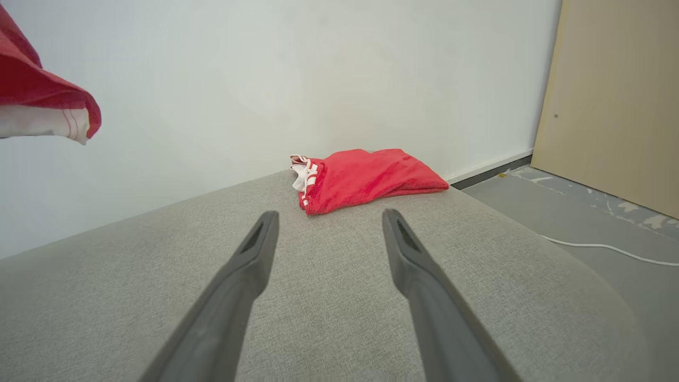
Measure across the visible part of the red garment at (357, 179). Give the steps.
Physical size ≈ 18.9 cm
Edge pixels: (304, 185), (434, 172)
Size in the image = sqrt((434 - 304)^2 + (185 - 172)^2) = 131 px
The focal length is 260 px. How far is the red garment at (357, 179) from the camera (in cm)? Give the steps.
Distance = focal length * physical size / size in the image = 260 * 18.9 / 131 = 37.5 cm
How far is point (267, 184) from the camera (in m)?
0.46
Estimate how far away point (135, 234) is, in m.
0.36
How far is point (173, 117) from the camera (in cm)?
56.6
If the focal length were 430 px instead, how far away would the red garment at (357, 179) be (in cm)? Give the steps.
Distance = focal length * physical size / size in the image = 430 * 18.9 / 131 = 62.0 cm
